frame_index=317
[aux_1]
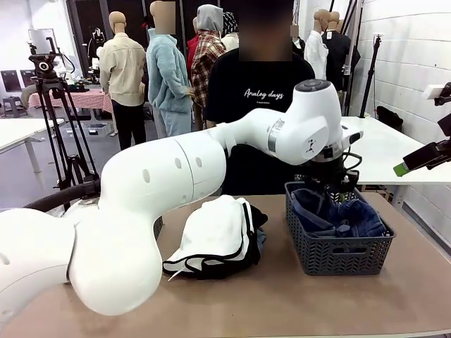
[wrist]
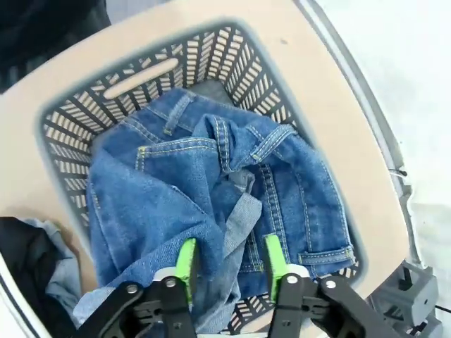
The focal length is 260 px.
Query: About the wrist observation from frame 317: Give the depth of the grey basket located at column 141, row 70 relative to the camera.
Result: 223 millimetres
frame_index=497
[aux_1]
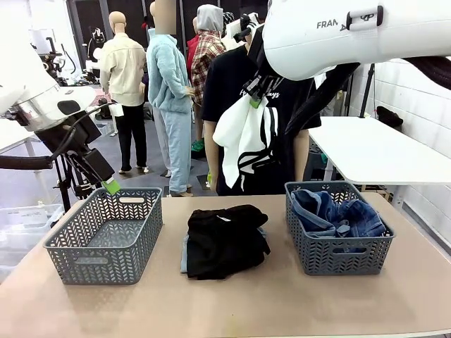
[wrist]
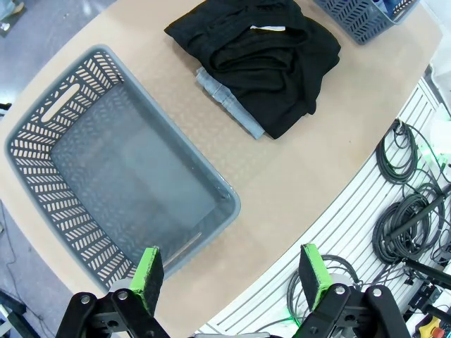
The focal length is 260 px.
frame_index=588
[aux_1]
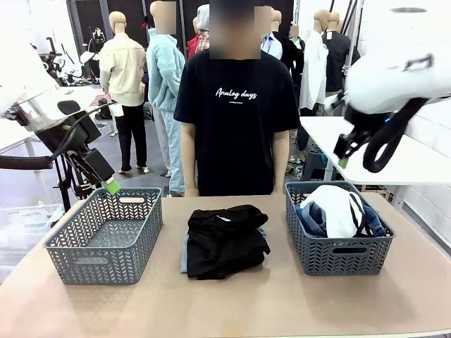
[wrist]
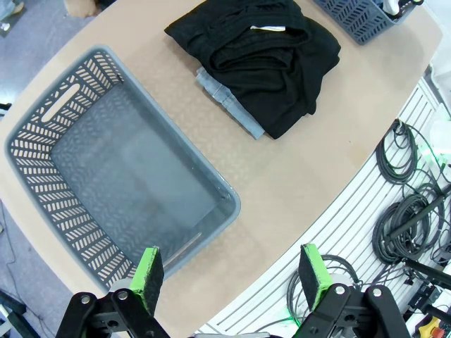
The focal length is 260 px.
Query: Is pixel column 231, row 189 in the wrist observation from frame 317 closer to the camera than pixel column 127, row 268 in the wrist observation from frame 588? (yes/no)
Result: yes
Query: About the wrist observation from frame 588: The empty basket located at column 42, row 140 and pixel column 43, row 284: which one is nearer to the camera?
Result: the empty basket located at column 42, row 140
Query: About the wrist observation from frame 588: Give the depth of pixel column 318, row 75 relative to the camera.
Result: 388 millimetres
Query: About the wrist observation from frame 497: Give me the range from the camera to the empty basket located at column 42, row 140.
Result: 359 millimetres
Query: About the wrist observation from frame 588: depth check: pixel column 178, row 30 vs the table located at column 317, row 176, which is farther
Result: the table located at column 317, row 176
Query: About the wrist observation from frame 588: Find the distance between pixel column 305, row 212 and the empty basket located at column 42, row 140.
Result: 482 millimetres
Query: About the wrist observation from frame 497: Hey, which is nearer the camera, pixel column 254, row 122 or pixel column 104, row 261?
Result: pixel column 104, row 261
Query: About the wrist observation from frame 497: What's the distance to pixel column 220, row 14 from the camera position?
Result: 369 millimetres
